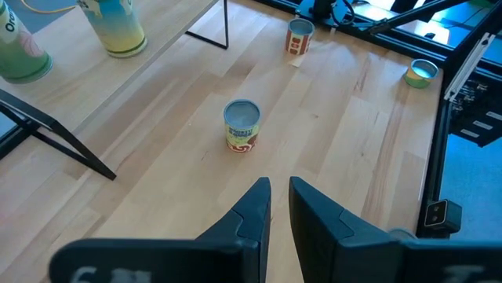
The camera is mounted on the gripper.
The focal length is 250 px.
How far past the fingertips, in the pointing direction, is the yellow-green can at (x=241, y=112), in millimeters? 341
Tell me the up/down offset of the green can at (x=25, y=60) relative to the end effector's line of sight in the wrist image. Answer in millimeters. 46 up
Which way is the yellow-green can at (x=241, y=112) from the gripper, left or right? left
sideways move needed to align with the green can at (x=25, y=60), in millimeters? 324 to the left
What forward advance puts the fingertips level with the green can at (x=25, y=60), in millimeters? 266
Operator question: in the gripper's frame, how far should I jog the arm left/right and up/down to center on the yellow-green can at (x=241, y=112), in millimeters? 32 to the left, then 45 down
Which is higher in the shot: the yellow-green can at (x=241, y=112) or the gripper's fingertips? the yellow-green can at (x=241, y=112)
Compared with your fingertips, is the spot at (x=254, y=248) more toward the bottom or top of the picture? bottom
